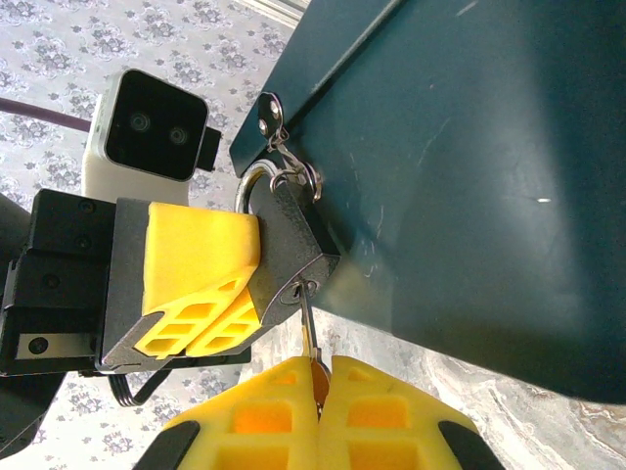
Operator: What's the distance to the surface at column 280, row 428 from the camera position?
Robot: about 7.3 centimeters
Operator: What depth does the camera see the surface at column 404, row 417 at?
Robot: about 6.7 centimeters
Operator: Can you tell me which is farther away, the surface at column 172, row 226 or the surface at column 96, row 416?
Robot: the surface at column 96, row 416
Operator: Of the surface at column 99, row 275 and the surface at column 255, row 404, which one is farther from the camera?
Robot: the surface at column 99, row 275
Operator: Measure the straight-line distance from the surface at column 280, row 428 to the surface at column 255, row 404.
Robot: about 0.7 centimeters
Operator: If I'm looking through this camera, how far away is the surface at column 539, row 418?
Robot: about 15.8 centimeters
